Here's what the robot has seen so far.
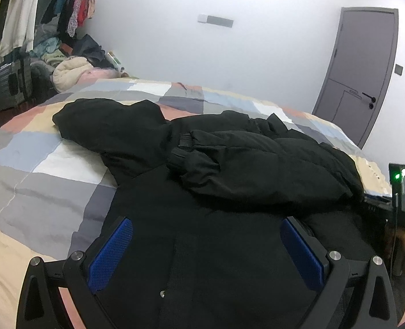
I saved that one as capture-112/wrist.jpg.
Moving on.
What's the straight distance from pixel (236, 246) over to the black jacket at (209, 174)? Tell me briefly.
Best guess: 10.7 centimetres.
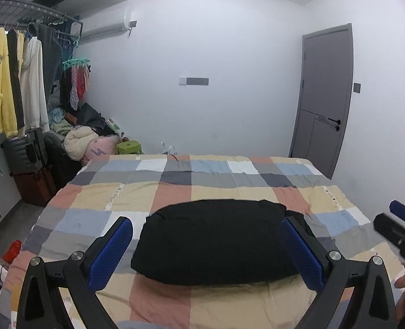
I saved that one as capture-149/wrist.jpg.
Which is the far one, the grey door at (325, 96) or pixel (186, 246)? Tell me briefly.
The grey door at (325, 96), I'd say.
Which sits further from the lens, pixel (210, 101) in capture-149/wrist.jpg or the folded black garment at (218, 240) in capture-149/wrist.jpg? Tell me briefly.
Looks like pixel (210, 101) in capture-149/wrist.jpg.
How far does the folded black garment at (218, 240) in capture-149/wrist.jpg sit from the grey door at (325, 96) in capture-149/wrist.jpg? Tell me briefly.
About 190.9 centimetres.
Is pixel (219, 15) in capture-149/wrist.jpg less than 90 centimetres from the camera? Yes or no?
No
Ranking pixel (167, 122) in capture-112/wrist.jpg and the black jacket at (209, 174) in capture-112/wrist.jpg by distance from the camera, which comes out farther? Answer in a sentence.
It's pixel (167, 122) in capture-112/wrist.jpg.
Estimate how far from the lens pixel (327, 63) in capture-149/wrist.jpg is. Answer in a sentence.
I'd say 132.8 centimetres.
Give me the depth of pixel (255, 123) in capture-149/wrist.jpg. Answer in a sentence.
The camera is 217.0 centimetres from pixel (255, 123) in capture-149/wrist.jpg.
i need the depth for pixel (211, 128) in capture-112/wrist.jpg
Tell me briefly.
Depth: 41.8 centimetres.
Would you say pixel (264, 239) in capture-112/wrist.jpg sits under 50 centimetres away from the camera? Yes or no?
Yes
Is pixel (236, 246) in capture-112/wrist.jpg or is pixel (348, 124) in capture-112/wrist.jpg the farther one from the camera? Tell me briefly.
pixel (348, 124) in capture-112/wrist.jpg
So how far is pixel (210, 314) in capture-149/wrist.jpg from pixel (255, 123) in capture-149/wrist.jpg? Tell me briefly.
About 213.9 centimetres, straight-line.
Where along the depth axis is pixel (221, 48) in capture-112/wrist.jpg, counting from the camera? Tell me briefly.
Around 148.6 centimetres.
